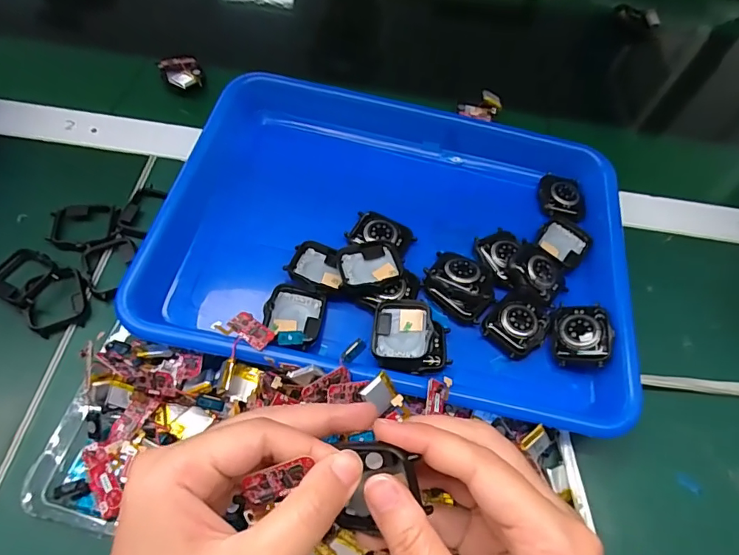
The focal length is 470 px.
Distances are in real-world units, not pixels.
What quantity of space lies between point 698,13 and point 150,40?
4.914ft

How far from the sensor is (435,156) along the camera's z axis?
41.2 cm

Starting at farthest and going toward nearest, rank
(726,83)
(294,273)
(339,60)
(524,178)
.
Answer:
(726,83)
(339,60)
(524,178)
(294,273)

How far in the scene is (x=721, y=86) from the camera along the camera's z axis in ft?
5.331

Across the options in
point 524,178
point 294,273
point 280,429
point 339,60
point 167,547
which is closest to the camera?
point 167,547

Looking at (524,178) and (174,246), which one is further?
(524,178)

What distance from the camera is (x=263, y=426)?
0.602 ft

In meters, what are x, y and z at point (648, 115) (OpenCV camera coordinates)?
(0.999, -0.579, 1.685)

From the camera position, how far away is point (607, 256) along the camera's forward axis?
0.350 metres

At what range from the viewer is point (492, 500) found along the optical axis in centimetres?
16.8

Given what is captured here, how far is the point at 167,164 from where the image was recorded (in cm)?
39.8

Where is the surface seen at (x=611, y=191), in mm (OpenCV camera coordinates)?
(194, -69, 376)

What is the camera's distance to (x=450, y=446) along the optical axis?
0.580 ft

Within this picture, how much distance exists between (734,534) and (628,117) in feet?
5.754

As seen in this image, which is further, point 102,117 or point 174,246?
point 102,117

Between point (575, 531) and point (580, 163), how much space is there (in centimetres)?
31.3

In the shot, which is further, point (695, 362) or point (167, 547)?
point (695, 362)

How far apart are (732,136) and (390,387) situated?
166.0 cm

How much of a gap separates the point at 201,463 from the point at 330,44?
1083 millimetres

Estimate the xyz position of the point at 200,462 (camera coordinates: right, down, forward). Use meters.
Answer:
(-0.059, 0.065, 0.166)

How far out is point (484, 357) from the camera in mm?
315

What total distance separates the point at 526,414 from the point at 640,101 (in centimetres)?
176.1

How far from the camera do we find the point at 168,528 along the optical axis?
0.155 meters
